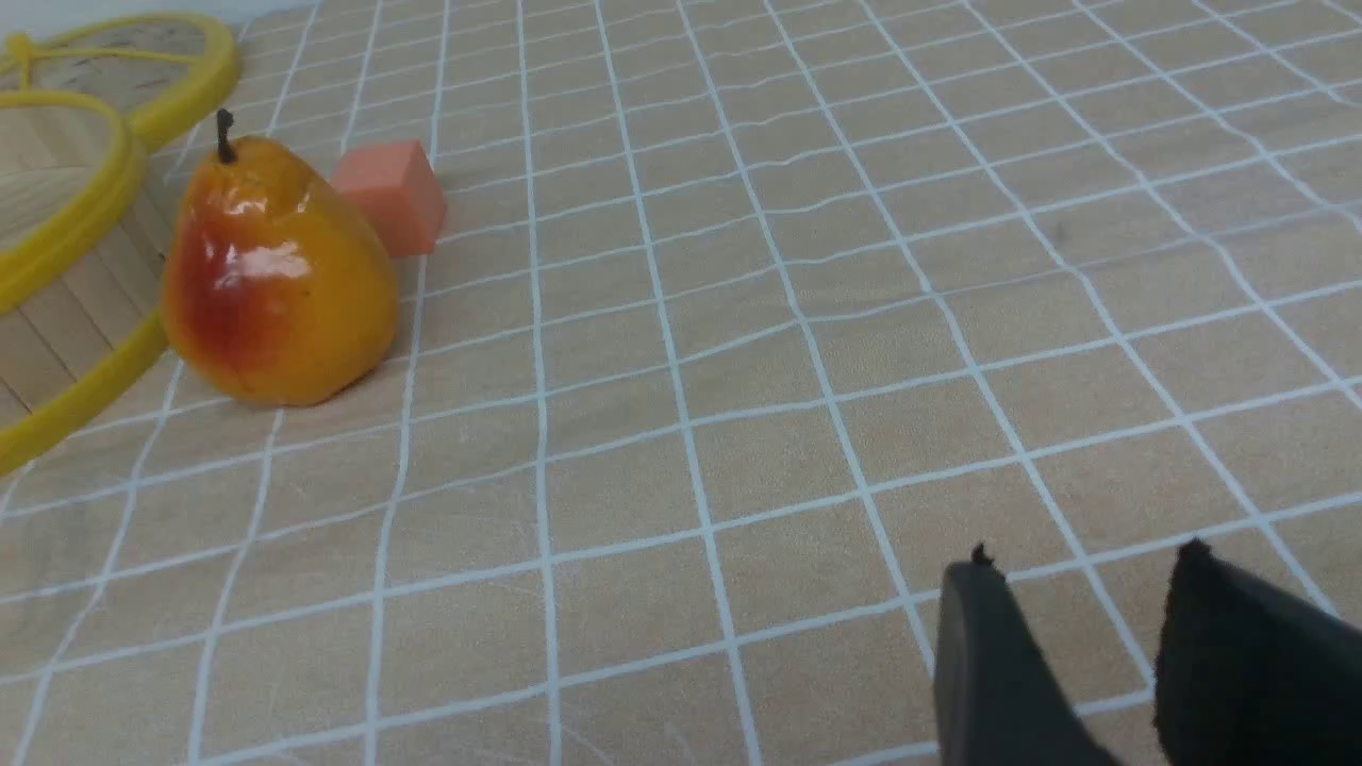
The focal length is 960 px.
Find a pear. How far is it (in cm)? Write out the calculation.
Location: (278, 281)
Edge pixels: (235, 398), (324, 180)
Size in pixels = √((324 − 235)² + (398 − 180)²) = 235 px
Physical size ≈ 8.6 cm
Depth = focal length × physical size ÷ size in pixels = 960 × 8.6 ÷ 235 = 35.1 cm
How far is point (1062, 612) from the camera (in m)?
0.257
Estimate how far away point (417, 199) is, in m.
0.423
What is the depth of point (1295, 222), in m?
0.352
